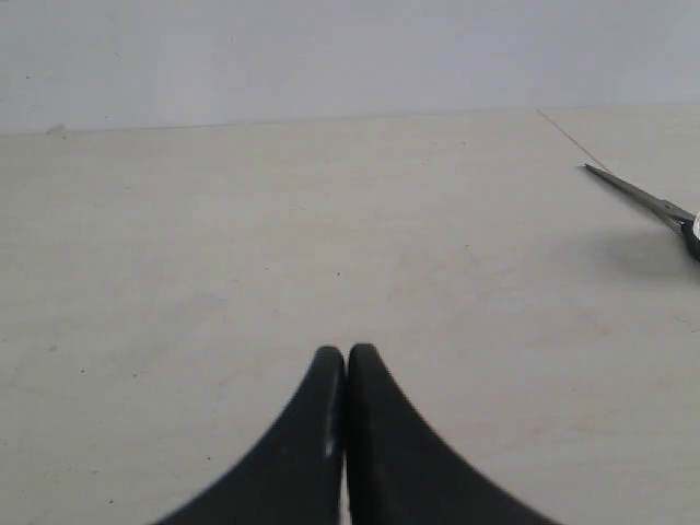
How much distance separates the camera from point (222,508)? 0.061 m
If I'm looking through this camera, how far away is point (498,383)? 0.346 m
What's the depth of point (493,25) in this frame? 0.646 m
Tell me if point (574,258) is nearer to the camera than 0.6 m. yes
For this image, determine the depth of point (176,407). 0.328 m
